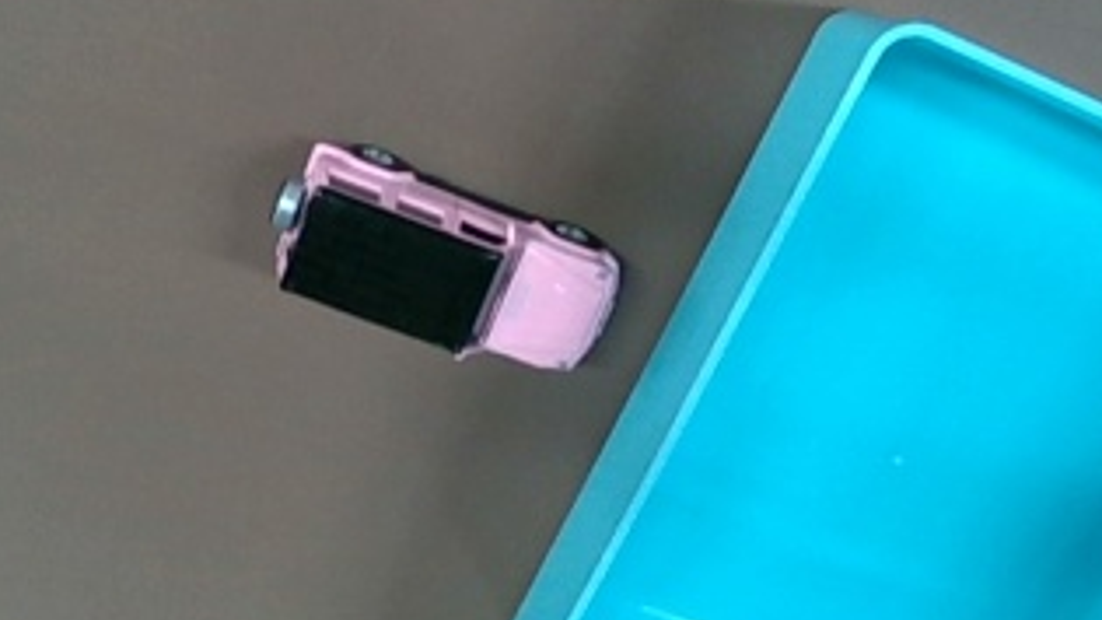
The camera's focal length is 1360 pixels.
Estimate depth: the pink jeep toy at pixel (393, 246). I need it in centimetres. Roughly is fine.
48
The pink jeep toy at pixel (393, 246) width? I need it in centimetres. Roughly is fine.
6
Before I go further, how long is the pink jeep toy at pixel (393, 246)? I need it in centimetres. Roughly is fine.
13
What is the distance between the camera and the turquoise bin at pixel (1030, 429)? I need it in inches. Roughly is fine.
21
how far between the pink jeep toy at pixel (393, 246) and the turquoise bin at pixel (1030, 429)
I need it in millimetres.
269
